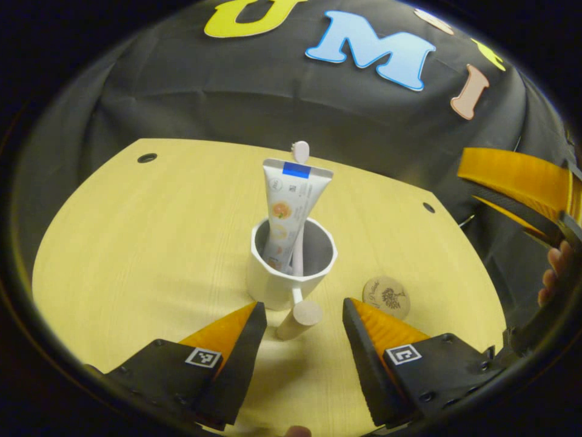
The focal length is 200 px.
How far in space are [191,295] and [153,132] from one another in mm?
720

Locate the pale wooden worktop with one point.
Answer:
[114,255]

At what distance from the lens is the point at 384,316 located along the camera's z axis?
0.104 m

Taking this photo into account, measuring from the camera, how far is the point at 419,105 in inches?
17.35

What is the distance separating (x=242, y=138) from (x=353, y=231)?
485 millimetres

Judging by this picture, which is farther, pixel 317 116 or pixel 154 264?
pixel 317 116

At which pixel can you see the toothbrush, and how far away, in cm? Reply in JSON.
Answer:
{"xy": [301, 152], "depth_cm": 16.6}

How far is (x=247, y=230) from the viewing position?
0.300 meters

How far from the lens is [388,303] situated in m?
0.246

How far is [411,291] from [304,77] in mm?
663

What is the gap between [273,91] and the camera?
1.520 feet

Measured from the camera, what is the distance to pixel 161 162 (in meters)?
0.385

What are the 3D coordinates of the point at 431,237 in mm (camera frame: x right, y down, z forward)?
(386, 56, 430)

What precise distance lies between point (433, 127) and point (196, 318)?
2.817ft

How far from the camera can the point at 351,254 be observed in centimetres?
31.8

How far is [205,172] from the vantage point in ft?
1.268

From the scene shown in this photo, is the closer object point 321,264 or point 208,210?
point 321,264

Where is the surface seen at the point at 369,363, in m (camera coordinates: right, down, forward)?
(0.036, 0.079, 0.062)

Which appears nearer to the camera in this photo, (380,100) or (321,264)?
(321,264)

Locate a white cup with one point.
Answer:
(290, 266)

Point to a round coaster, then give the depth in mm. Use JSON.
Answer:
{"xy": [386, 297], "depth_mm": 255}

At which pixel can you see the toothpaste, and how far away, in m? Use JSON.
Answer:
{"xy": [287, 207], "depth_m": 0.144}
